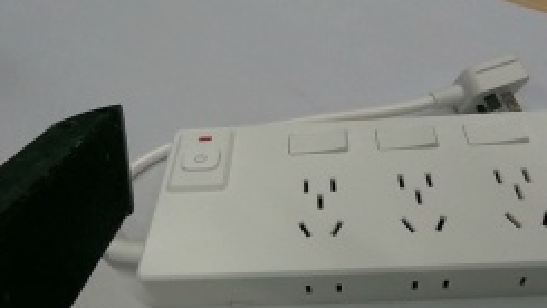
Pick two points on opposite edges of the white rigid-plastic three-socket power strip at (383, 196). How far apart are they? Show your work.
Actual span: about 8.3 cm
Opposite edges: (380, 122), (388, 298)
Span in pixels = sqrt((388 - 380)^2 + (298 - 122)^2) = 176 px
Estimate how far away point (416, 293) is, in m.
0.200
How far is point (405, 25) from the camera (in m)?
0.359
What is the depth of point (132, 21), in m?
0.393
